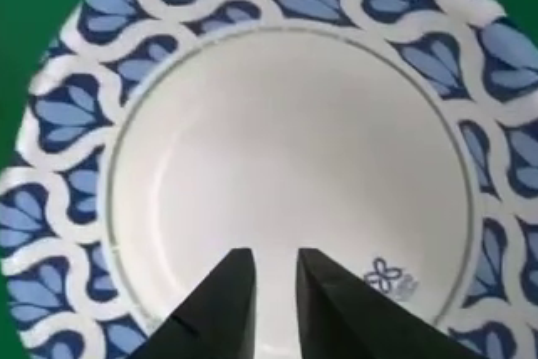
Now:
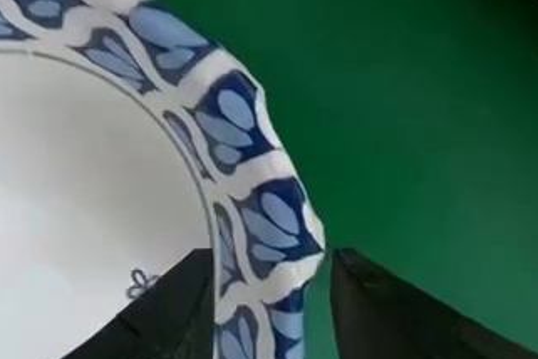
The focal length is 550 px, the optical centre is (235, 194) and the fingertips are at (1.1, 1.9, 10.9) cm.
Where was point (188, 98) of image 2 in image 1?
[511, 116]
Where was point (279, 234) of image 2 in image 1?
out of view
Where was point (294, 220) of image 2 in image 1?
out of view
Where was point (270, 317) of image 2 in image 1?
out of view
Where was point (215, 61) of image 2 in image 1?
out of view
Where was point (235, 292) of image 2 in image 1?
[488, 307]
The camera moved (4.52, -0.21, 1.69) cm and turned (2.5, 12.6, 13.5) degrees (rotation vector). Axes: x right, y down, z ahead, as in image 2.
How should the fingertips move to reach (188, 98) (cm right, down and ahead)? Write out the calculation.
In image 1: (511, 116)
Lens distortion: small
With the camera's turn undone = (511, 116) rotated by (-2.5, -12.6, -13.5) degrees = (352, 102)
Shift in x = 352 - 188 = 164 px
Pixels from centre = 352 - 235 = 117 px
Depth = (focal length * move right - pixels from centre * move ahead) / shift = (550 * 4.52 - 117 * 1.69) / 164 = (2486 - 197.73) / 164 = 2288.27 / 164 = 14.0 cm
Right of the camera = (x - centre x) * depth / focal length = (188 - 235) * 14.0 / 550 = -1.2 cm
Down from the camera = (y - centre y) * depth / focal length = (98 - 194) * 14.0 / 550 = -2.4 cm
Offset = (right, down, depth) - fingertips = (-1.2, -2.4, 14.0) - (1.1, 1.9, 10.9) = (-2.3, -4.3, 3.1) cm
Is that point where the fingertips would close? no
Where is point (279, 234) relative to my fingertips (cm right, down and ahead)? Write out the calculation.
In image 1: out of view, so can't triangulate
Depth ≈ 13.4 cm
Right of the camera = (x - centre x) * depth / focal length = (279 - 235) * 13.4 / 550 = 1.1 cm
Down from the camera = (y - centre y) * depth / focal length = (234 - 194) * 13.4 / 550 = 1.0 cm
Offset = (right, down, depth) - fingertips = (1.1, 1.0, 13.4) - (1.1, 1.9, 10.9) = (0.0, -0.9, 2.5) cm
Is that point where the fingertips would close? no
